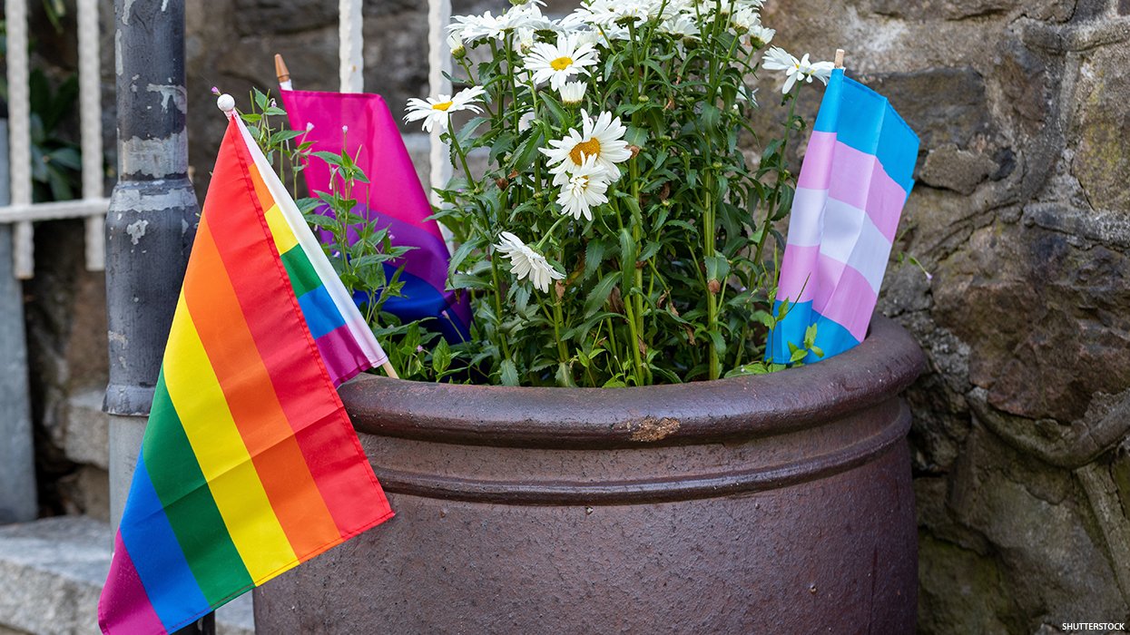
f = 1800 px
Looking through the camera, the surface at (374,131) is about 127 cm away.
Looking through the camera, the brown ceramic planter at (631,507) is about 105 cm away.
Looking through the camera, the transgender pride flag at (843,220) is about 120 cm away.
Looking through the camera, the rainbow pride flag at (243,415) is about 109 cm away.
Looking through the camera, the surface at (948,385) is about 135 cm away.
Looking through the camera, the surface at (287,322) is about 109 cm away.
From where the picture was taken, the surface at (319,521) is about 108 cm away.
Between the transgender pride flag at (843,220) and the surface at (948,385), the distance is 22 cm.
